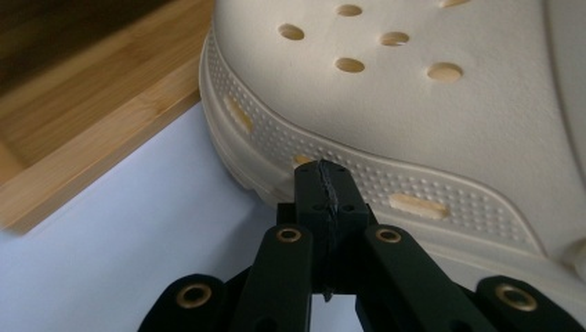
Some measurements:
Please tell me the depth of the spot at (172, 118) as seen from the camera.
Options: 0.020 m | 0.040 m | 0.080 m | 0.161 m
0.161 m
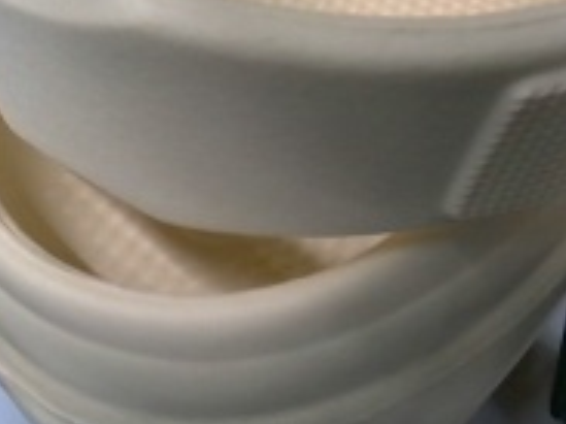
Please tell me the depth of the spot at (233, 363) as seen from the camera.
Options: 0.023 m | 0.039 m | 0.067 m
0.067 m
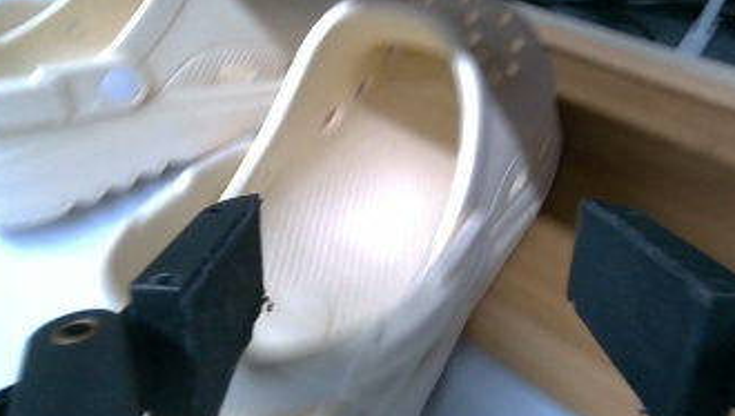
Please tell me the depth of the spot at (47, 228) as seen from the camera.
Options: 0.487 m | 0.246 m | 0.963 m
0.246 m
